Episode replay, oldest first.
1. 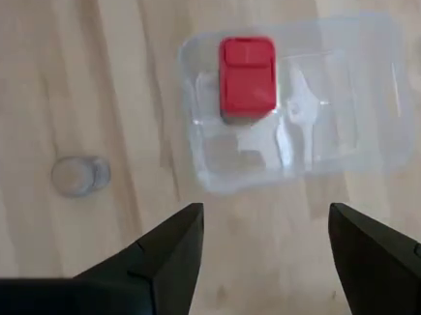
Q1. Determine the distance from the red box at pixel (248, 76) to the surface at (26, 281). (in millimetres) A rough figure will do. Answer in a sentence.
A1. My estimate is 242 mm.

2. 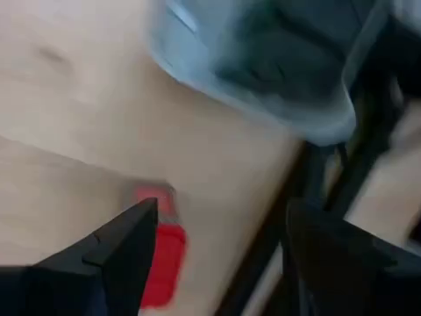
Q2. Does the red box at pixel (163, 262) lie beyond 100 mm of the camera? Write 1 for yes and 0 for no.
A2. 1

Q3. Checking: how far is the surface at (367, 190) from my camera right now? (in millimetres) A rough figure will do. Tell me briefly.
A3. Roughly 310 mm from the viewpoint.

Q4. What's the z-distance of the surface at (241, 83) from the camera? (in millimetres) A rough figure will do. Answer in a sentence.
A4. The surface at (241, 83) sits about 170 mm away.

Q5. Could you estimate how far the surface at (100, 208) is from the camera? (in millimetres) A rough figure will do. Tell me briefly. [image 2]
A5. Approximately 249 mm.

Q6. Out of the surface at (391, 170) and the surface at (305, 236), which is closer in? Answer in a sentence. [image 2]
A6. The surface at (305, 236) is the nearer one.

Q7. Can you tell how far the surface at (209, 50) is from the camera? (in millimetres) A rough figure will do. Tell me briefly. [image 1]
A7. 344 mm from the camera.

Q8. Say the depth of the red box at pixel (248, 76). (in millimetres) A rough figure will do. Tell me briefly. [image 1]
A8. 259 mm from the camera.

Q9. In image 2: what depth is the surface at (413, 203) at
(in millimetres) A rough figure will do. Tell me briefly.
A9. Roughly 330 mm.

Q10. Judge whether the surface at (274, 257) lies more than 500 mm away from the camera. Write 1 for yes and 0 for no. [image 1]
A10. 0

